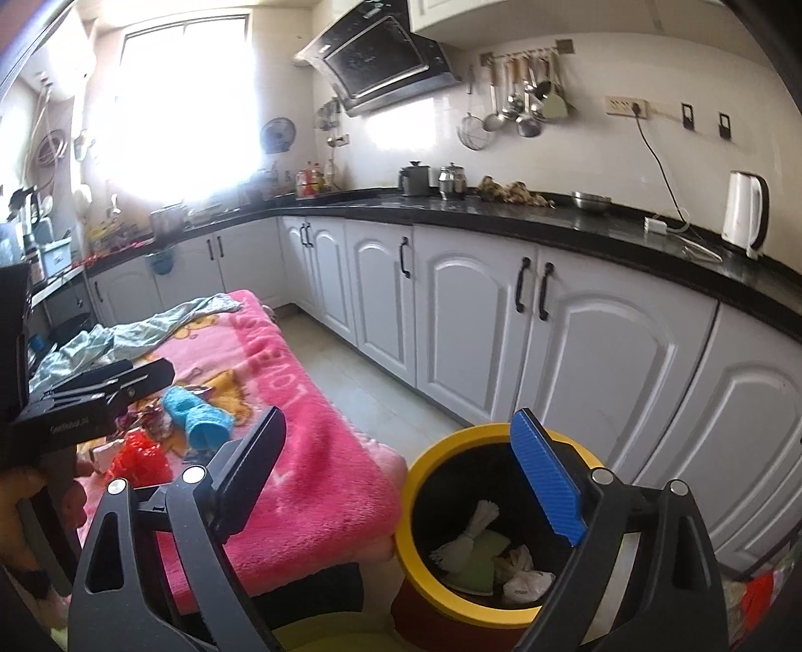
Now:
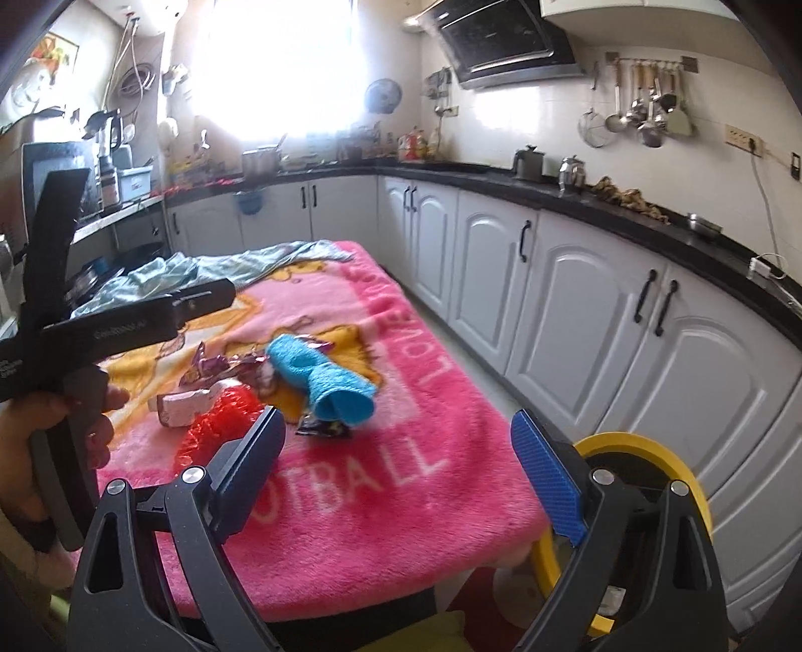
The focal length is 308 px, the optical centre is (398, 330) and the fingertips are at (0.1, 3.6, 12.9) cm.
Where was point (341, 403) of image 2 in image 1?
[207, 434]
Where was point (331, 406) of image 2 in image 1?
[203, 438]
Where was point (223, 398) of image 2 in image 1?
[127, 441]
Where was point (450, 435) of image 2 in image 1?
[297, 450]
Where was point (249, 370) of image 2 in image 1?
[152, 419]
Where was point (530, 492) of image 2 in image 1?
[368, 492]
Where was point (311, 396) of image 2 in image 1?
[186, 432]
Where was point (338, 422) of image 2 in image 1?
[209, 450]
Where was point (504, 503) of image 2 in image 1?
[341, 503]
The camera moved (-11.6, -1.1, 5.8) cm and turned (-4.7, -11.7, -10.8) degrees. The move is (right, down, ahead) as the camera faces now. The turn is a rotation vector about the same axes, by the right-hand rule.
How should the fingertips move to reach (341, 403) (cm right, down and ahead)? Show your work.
In image 1: (207, 434)
Lens distortion: too large to triangulate
Estimated depth ≈ 26.8 cm
Right of the camera ≈ -5.1 cm
Down from the camera ≈ 6.6 cm
From the fingertips = (right, down, depth) − fingertips = (-5.1, 6.6, 26.8) − (0.1, 3.6, 12.9) = (-5.2, 3.0, 13.9) cm
Between the fingers? no
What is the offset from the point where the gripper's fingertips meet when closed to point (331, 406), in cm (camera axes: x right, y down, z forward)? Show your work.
In image 1: (203, 438)
Lens distortion: too large to triangulate
Estimated depth ≈ 27.4 cm
Right of the camera ≈ -6.2 cm
Down from the camera ≈ 7.1 cm
From the fingertips = (right, down, depth) − fingertips = (-6.2, 7.1, 27.4) − (0.1, 3.6, 12.9) = (-6.3, 3.5, 14.5) cm
Between the fingers? no
